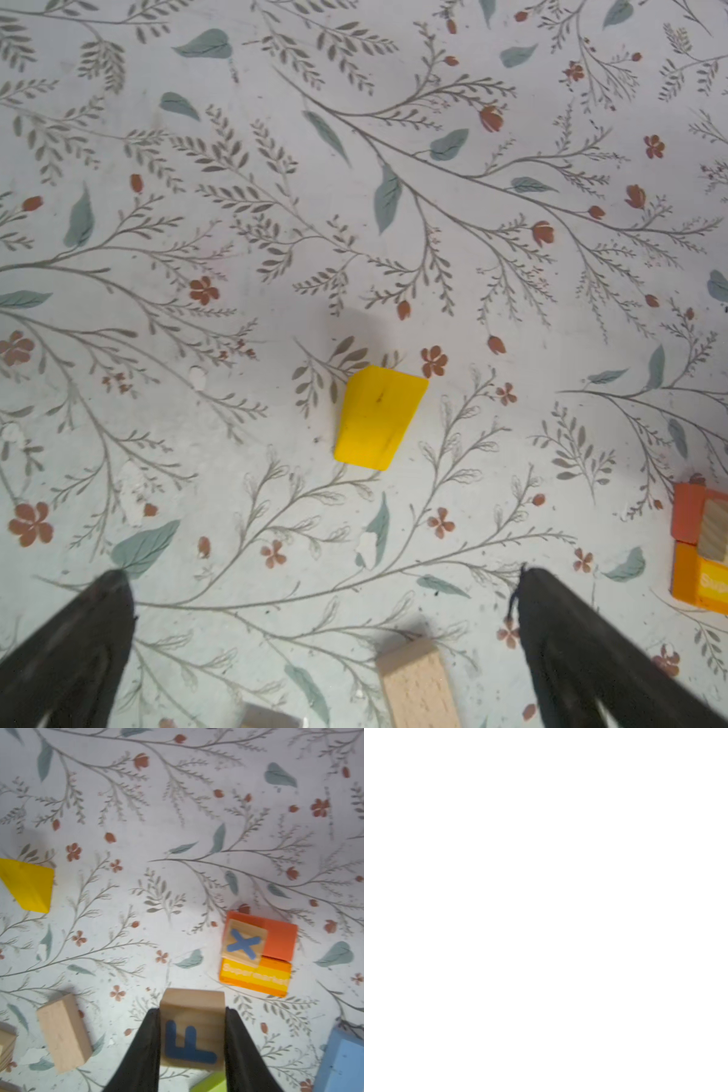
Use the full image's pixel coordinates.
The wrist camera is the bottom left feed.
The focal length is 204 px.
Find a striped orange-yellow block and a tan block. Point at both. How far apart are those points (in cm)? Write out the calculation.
Striped orange-yellow block: at (255, 978), depth ≈ 17.3 cm
Tan block: at (65, 1032), depth ≈ 18.7 cm
Gap in the image plane ≈ 17.8 cm
Depth gap = 18.7 - 17.3 = 1.4 cm
Distance = √(gap in the image plane² + depth gap²) = √(17.8² + 1.4²) = 17.9 cm
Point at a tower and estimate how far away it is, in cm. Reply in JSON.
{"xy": [258, 953], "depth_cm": 15.8}
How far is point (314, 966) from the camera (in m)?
0.185
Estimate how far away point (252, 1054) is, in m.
0.066
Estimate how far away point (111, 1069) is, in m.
0.199
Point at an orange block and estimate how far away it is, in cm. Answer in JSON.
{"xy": [280, 937], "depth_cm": 17.2}
